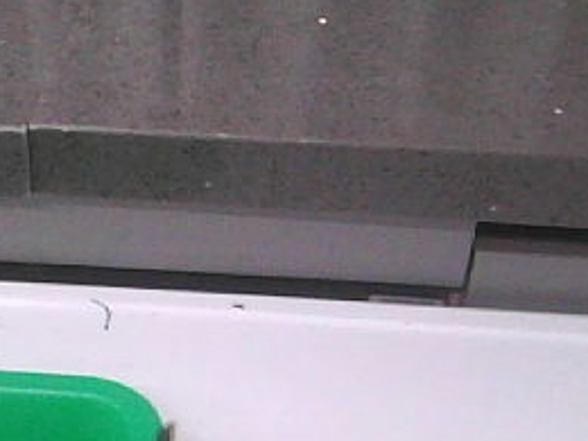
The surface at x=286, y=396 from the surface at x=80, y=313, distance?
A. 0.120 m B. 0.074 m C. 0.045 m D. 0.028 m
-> A. 0.120 m
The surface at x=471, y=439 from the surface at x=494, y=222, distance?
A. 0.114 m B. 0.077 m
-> A. 0.114 m
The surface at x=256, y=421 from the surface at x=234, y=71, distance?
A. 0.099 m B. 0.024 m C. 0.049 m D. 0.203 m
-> D. 0.203 m
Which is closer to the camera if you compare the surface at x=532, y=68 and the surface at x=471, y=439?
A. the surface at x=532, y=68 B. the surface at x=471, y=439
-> B. the surface at x=471, y=439
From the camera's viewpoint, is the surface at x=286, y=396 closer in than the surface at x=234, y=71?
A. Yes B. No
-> A. Yes
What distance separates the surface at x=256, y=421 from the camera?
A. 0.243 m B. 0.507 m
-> B. 0.507 m
